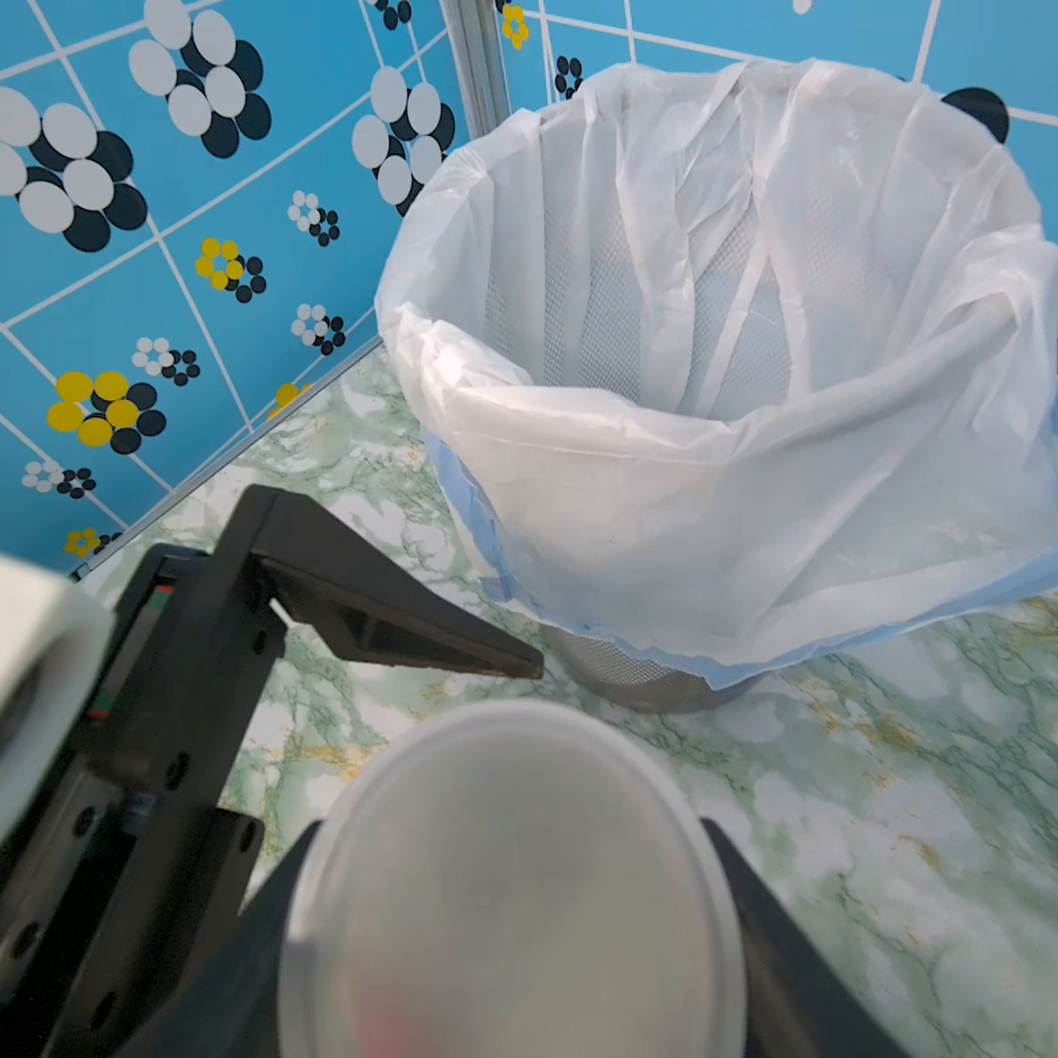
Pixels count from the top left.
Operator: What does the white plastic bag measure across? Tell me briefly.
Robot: Around 19.9 centimeters across.
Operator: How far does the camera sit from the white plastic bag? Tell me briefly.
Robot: Roughly 34.9 centimeters from the viewpoint.
